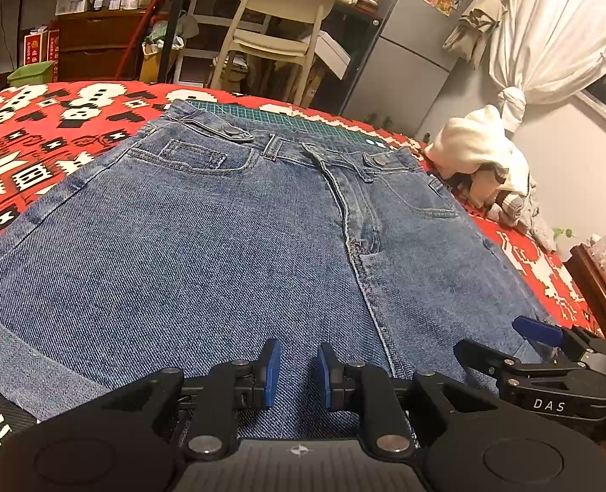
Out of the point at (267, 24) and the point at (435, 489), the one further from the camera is the point at (267, 24).
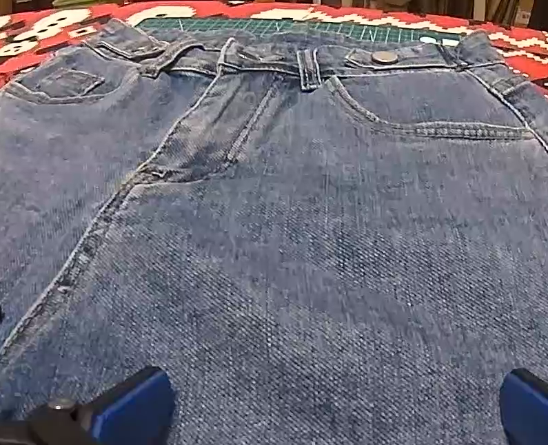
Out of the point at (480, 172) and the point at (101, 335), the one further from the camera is the point at (480, 172).
